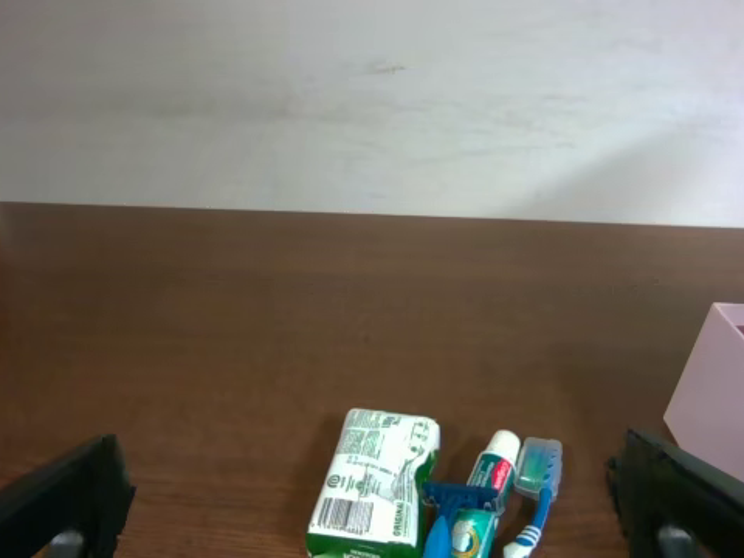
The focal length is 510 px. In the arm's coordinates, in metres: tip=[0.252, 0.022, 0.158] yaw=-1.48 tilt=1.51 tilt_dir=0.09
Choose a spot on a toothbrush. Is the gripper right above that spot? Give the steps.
Toothbrush: pixel (540, 458)
Spot straight below the gripper: below the picture
Offset right in the picture ≈ 0.099 m
Offset up in the picture ≈ 0.134 m
Picture right, in the arm's axes = (cos(yaw), sin(yaw)) = (cos(-1.48), sin(-1.48)) = (0.091, -0.996)
Picture up, in the arm's axes = (-sin(yaw), cos(yaw)) = (0.996, 0.091)
Move = offset right × picture right + offset up × picture up = 0.099 × (0.091, -0.996) + 0.134 × (0.996, 0.091) = (0.142, -0.086) m
Goal = tip + move = (0.252, 0.022) + (0.142, -0.086) = (0.394, -0.064) m
Distance to move = √(0.142² + (-0.086)²) = 0.166 m
Lined up (within 0.02 m)? 0.166 ≥ 0.02, so no
